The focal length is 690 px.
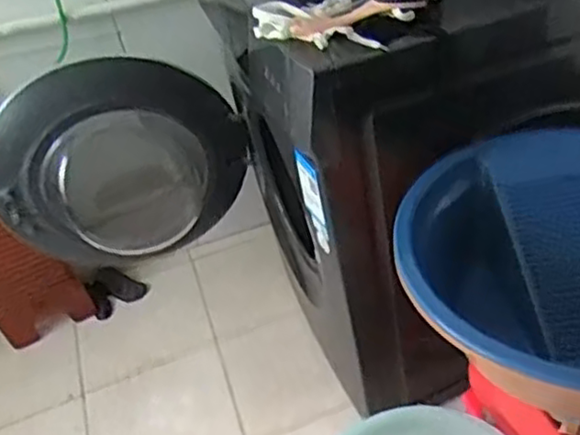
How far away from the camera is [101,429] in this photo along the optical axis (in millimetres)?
1670

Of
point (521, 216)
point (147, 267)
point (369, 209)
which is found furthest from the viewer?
point (147, 267)

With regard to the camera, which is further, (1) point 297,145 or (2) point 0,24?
(2) point 0,24

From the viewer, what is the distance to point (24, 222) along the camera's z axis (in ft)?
4.81

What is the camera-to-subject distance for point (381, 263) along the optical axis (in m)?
1.10

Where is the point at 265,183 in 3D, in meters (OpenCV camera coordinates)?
(-0.042, -0.073, 1.546)

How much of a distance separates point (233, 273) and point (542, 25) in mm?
1166

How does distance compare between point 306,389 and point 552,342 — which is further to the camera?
point 306,389

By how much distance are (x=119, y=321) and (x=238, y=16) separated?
925 mm

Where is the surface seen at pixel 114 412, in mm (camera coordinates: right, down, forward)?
(-385, 450, 1688)

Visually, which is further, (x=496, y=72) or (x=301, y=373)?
(x=301, y=373)

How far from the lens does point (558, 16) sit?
96.9 centimetres

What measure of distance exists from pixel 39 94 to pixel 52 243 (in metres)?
0.32

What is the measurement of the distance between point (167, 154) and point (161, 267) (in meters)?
0.55

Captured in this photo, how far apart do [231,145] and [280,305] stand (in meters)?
0.60

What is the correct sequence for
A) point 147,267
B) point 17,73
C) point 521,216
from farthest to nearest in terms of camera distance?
point 147,267
point 17,73
point 521,216

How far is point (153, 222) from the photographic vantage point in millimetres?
1544

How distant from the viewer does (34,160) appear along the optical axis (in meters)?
1.41

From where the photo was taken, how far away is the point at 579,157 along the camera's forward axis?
3.150 feet

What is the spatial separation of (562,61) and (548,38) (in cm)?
5.1

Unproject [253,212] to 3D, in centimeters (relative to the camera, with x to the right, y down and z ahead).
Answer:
(-8.3, -1.1, 189.8)

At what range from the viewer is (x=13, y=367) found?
183.5 centimetres

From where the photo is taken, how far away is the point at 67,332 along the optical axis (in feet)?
6.14
